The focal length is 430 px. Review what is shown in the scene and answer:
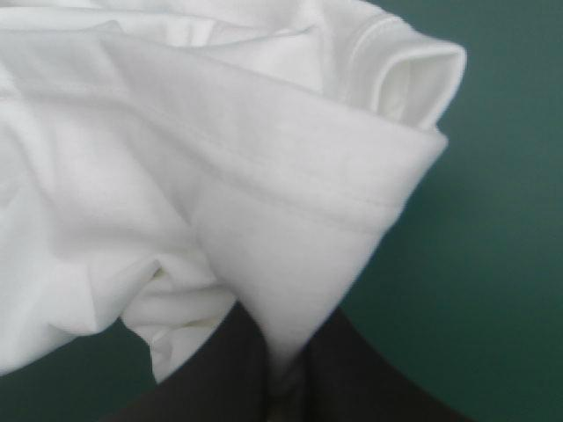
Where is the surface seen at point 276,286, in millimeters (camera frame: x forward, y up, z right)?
(103, -23, -1)

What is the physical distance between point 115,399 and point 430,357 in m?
0.161

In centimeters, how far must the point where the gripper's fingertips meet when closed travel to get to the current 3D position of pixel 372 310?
8.7

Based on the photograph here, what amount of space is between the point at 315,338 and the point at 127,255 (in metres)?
0.085

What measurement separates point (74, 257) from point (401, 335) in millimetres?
140

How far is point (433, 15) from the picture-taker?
166mm

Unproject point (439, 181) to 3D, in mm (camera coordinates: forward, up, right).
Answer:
(179, 4, 65)

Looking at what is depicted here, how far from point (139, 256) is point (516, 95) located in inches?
5.92

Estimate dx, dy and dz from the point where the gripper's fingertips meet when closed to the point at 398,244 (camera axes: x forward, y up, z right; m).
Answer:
(0.066, 0.009, 0.049)

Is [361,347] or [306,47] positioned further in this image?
[306,47]

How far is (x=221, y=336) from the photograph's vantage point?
0.085 m

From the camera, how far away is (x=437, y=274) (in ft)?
0.615

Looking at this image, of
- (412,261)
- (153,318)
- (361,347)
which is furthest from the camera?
(412,261)

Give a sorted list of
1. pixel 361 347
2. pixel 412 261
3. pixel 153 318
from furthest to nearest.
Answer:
pixel 412 261
pixel 153 318
pixel 361 347

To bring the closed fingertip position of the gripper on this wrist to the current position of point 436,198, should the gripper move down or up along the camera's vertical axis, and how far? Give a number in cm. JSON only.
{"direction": "up", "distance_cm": 2.9}

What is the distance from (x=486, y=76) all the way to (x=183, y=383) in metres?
0.155

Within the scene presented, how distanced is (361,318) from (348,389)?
0.445 feet

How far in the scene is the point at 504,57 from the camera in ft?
0.542

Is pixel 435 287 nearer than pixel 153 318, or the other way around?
pixel 153 318

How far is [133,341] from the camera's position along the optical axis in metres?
0.220

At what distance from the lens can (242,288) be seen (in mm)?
109

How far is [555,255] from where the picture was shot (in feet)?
0.579

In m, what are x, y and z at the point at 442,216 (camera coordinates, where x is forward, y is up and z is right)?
(0.182, -0.011, 0.067)

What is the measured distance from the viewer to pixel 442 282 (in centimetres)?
18.8

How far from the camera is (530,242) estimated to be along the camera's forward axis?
17.7 centimetres

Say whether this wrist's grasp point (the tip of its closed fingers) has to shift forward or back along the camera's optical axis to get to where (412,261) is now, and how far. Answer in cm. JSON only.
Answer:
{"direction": "forward", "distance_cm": 6.6}

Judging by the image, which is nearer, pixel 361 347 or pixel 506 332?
pixel 361 347
